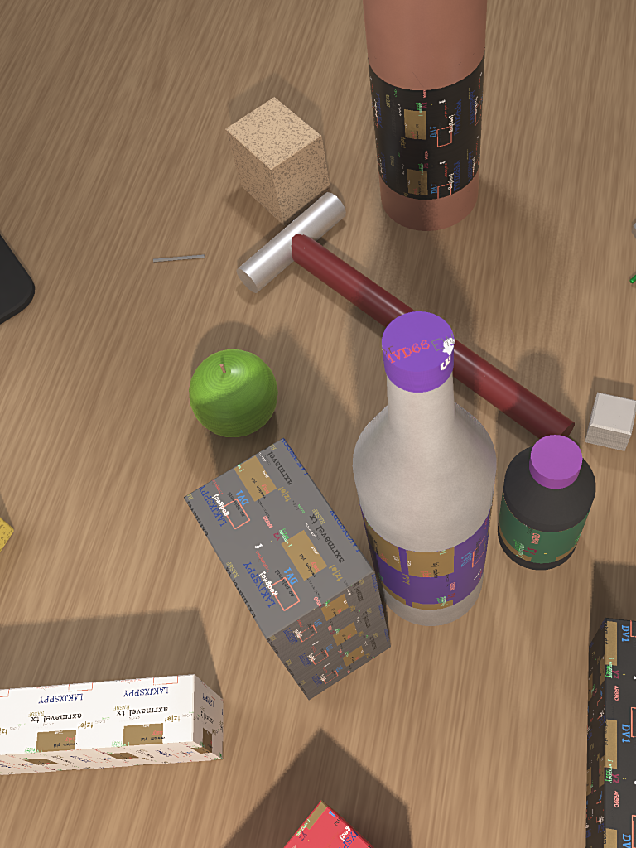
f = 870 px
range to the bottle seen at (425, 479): 42 cm
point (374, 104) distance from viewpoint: 69 cm
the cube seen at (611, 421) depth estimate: 63 cm
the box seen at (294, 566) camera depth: 47 cm
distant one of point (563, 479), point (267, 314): point (267, 314)
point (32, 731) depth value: 53 cm
